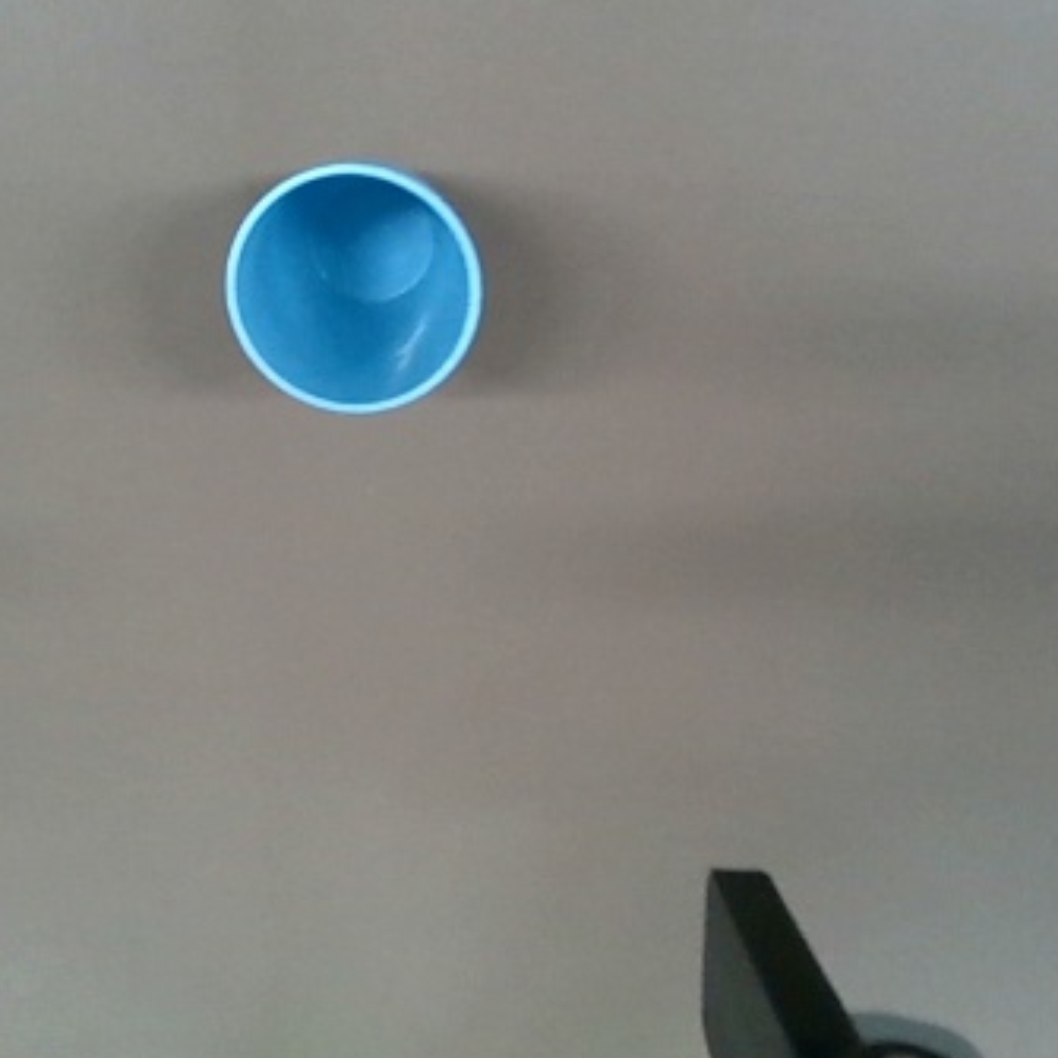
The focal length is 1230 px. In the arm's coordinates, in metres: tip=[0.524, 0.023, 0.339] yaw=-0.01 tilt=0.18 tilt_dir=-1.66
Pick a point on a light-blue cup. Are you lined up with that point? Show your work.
Light-blue cup: pixel (355, 285)
Spot straight below the gripper: (412, 354)
Gap right in the picture ≈ -0.022 m
Gap up in the picture ≈ 0.027 m
Picture right, in the arm's axes = (cos(yaw), sin(yaw)) = (cos(-0.01), sin(-0.01)) = (1.000, -0.010)
Picture up, in the arm's axes = (-sin(yaw), cos(yaw)) = (0.010, 1.000)
Move = gap right * picture right + gap up * picture up = -0.022 * (1.000, -0.010) + 0.027 * (0.010, 1.000) = (-0.022, 0.027) m
Target = tip + move = (0.524, 0.023) + (-0.022, 0.027) = (0.502, 0.050) m
Distance to move = sqrt((-0.022)^2 + 0.027^2) = 0.035 m
Lined up (within 0.02 m)? 0.035 >= 0.02, so no
